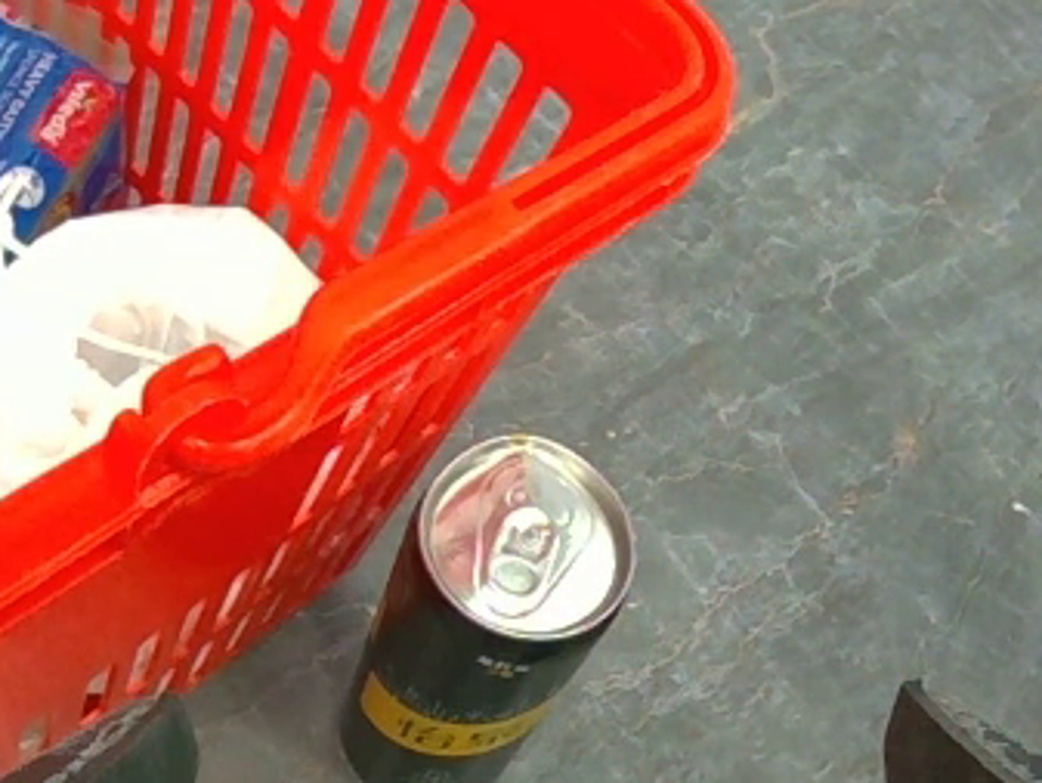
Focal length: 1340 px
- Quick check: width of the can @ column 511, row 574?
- 5cm
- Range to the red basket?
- 31cm
